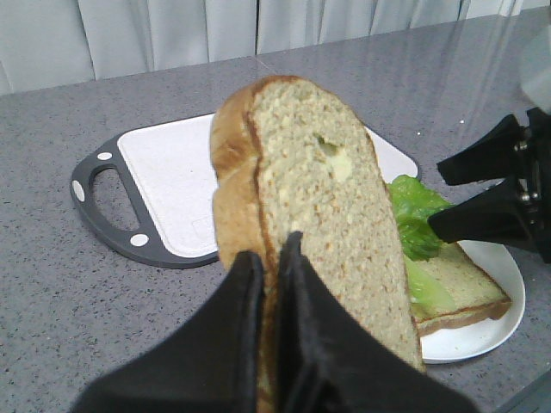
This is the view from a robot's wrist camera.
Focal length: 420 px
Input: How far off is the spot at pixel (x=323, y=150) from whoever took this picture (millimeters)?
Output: About 160 mm
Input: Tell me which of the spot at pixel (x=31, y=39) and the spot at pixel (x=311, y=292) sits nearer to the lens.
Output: The spot at pixel (x=311, y=292)
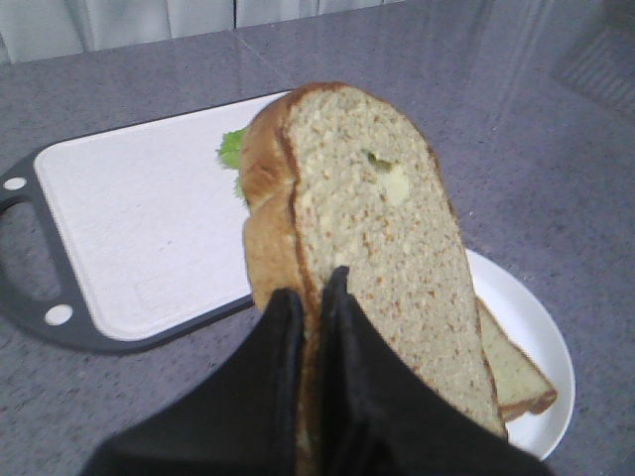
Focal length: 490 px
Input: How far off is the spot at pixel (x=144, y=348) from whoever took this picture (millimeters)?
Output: About 309 mm
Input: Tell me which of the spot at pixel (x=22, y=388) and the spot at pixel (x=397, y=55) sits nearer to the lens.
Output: The spot at pixel (x=22, y=388)
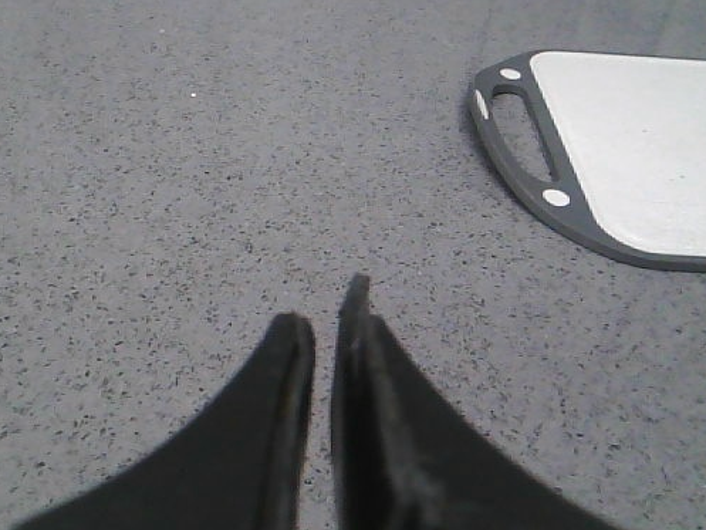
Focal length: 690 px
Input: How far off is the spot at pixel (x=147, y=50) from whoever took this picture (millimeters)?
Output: About 511 mm
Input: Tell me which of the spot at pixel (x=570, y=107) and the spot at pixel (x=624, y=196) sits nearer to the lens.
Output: The spot at pixel (x=624, y=196)
